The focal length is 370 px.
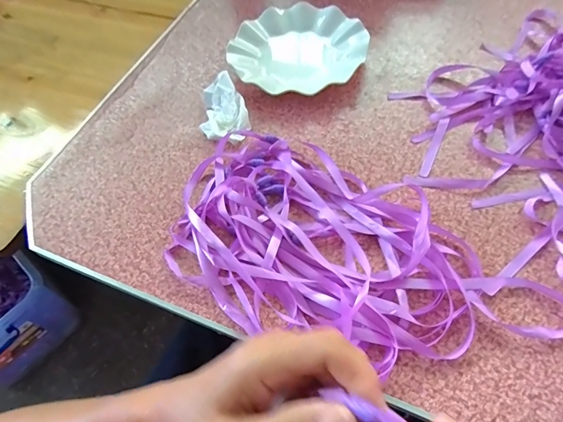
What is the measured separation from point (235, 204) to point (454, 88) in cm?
31.8

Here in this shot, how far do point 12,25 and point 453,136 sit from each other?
780 mm

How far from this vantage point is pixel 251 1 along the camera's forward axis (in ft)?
2.008

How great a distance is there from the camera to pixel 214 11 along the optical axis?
0.597 metres

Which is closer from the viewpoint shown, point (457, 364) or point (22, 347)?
point (457, 364)

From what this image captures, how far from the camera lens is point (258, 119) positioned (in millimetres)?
472

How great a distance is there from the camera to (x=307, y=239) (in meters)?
0.370

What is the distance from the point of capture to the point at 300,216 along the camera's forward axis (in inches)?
15.62

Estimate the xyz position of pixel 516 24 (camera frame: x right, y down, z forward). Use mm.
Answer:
(327, -259, 521)

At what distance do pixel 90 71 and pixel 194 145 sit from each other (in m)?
0.335

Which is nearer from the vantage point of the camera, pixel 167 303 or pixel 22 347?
pixel 167 303

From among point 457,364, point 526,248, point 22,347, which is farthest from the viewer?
point 22,347

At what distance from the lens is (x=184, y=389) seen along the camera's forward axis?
21.7 centimetres

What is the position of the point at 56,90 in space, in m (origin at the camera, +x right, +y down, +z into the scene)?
(-0.370, -0.198, 0.626)

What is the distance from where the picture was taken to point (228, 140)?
447mm

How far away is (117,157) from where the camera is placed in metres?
0.461

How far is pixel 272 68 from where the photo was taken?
0.498 metres

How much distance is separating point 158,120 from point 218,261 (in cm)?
23.2

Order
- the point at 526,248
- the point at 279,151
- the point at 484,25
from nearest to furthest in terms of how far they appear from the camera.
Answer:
the point at 526,248 < the point at 279,151 < the point at 484,25

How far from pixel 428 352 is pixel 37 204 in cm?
44.5

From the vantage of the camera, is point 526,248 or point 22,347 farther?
point 22,347

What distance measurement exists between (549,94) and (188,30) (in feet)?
1.615

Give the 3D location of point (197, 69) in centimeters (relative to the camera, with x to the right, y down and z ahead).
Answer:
(-11.9, -20.0, 53.9)
